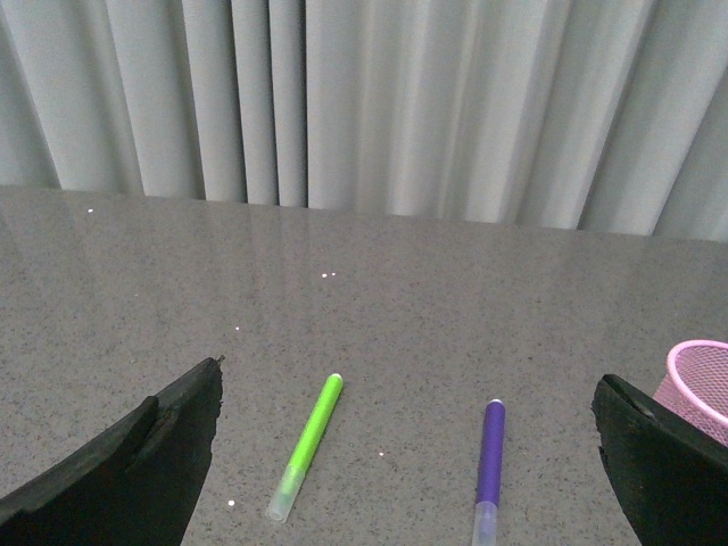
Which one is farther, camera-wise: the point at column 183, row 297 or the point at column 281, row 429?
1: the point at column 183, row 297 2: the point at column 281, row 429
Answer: 1
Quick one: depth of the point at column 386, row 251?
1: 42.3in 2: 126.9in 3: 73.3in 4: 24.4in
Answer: 4
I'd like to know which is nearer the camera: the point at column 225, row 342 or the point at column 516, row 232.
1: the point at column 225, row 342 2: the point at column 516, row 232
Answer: 1
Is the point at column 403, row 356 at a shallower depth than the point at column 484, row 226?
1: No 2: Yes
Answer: 2
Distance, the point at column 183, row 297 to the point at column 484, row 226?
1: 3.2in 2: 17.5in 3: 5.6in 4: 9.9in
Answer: 2
